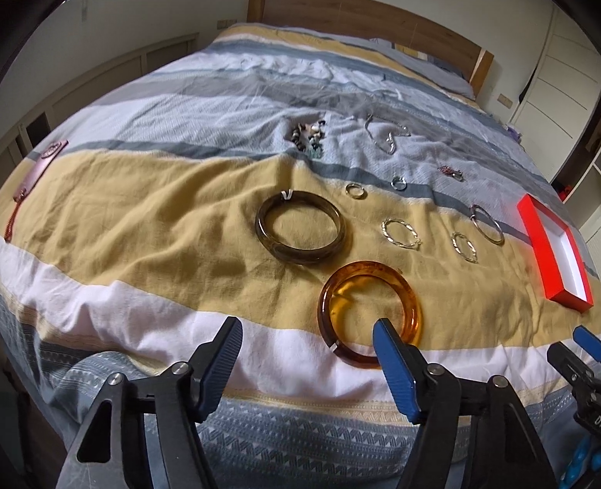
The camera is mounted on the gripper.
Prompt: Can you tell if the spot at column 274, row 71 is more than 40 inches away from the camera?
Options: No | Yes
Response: No

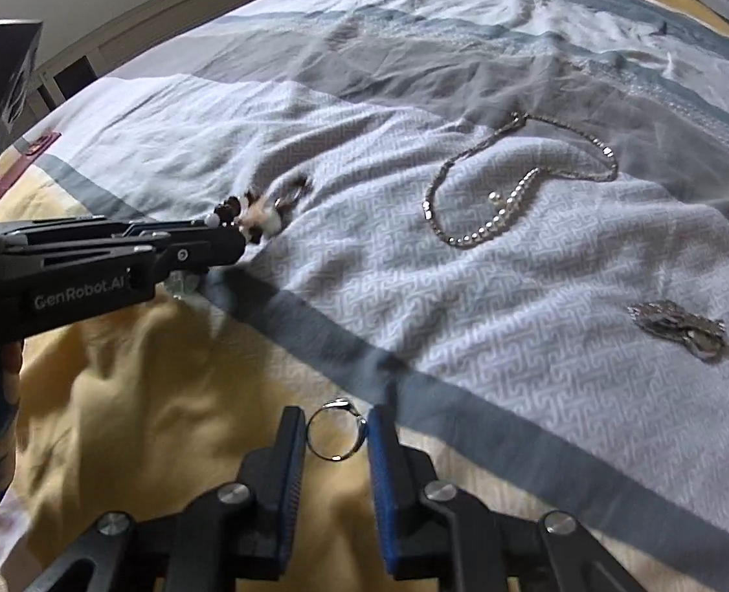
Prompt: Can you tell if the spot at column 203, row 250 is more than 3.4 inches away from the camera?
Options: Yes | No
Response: Yes

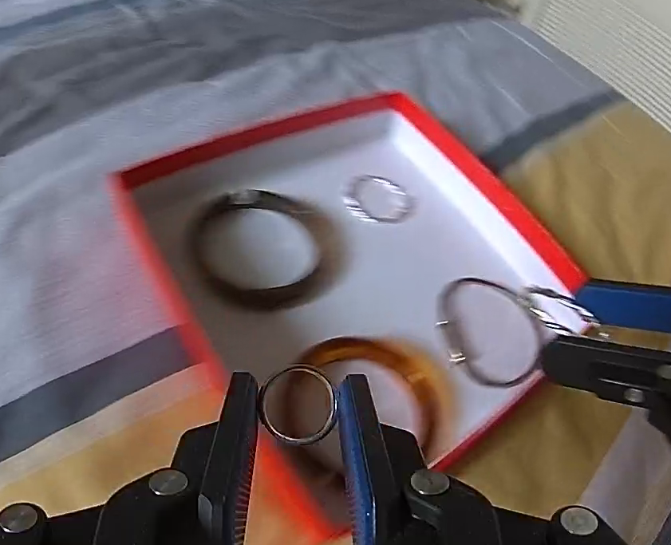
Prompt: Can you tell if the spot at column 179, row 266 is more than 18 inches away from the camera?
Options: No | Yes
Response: No

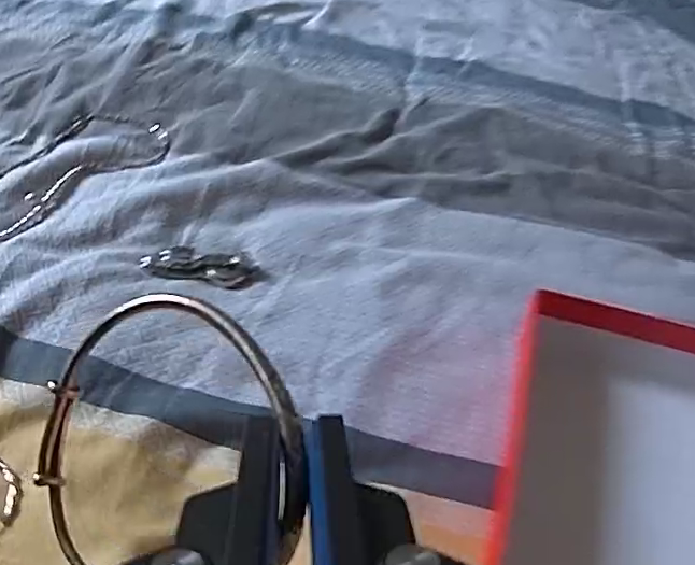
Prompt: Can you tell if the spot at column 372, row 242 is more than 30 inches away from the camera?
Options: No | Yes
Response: No

